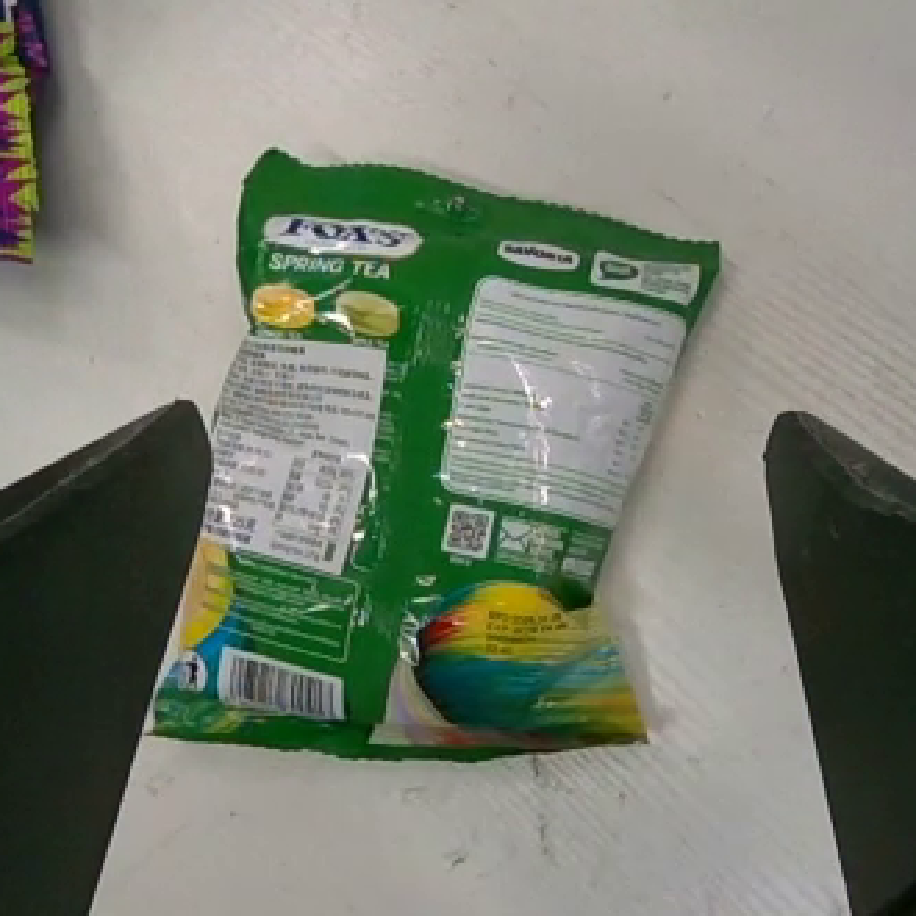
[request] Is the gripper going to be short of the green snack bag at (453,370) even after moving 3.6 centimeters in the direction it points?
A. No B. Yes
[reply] B. Yes
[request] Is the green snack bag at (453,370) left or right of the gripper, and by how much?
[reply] 14 millimeters left
